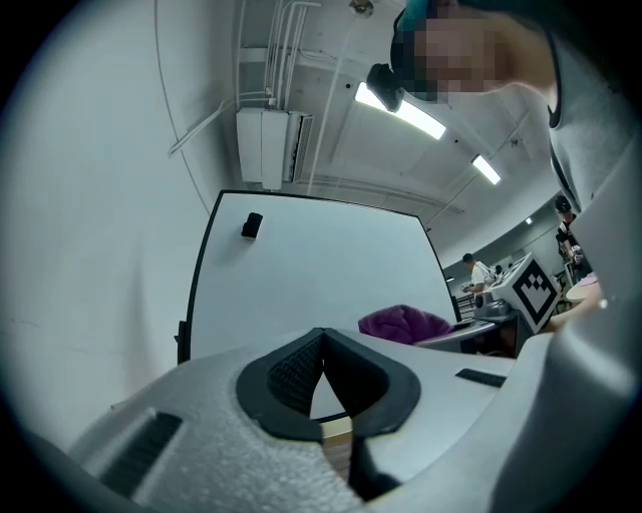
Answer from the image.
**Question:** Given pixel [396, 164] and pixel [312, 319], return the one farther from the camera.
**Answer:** pixel [396, 164]

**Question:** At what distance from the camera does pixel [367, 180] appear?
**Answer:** 2.58 m

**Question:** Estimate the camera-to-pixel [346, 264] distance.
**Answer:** 0.60 m

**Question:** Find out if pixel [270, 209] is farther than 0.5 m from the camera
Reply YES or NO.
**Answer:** YES

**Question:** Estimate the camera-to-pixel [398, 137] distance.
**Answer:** 1.83 m

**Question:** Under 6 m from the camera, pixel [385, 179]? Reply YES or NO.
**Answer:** YES

